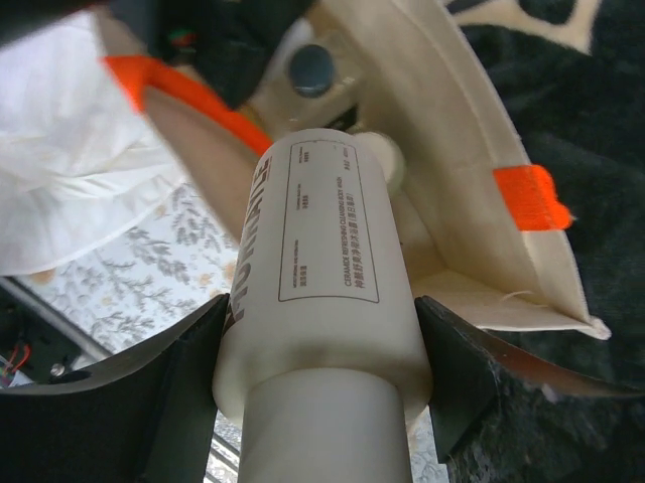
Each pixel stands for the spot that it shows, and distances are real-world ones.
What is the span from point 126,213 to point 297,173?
39.9cm

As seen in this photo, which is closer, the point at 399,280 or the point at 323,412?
the point at 323,412

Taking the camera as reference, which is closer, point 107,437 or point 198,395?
point 107,437

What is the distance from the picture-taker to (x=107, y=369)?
0.079 meters

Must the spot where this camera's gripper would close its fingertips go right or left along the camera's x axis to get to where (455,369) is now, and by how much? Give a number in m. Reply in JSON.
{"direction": "right", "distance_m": 0.030}

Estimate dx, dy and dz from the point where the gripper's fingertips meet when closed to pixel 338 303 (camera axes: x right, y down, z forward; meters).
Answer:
(0.004, -0.003, -0.040)

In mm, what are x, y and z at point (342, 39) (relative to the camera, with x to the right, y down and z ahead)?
(12, -156, 295)

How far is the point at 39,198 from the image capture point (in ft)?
1.595

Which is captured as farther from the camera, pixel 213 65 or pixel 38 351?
pixel 38 351

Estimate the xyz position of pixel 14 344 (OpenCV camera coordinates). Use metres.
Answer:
(-0.391, 0.124, 0.489)

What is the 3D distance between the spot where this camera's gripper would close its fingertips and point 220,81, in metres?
0.105

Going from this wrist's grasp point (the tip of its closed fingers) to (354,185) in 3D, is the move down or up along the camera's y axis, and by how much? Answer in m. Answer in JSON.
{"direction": "up", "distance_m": 0.042}

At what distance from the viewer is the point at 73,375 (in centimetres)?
7.7

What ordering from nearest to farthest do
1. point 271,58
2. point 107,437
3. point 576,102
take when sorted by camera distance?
point 107,437 < point 271,58 < point 576,102

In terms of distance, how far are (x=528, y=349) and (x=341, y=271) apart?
0.299m

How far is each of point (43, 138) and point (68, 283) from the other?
180 mm

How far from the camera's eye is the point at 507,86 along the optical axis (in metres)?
0.276

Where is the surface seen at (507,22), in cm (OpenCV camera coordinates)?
(12.8, -15.8, 27.5)

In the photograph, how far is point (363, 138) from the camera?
299mm

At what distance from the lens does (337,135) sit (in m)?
0.181

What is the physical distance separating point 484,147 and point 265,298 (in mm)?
175

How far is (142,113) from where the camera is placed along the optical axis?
217mm

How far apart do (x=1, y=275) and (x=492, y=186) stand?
0.578 meters

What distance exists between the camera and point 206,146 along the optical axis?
0.260 meters

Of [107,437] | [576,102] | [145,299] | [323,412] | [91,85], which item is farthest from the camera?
[145,299]

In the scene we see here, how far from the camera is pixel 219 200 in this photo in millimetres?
237

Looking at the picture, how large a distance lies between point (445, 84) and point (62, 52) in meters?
0.419
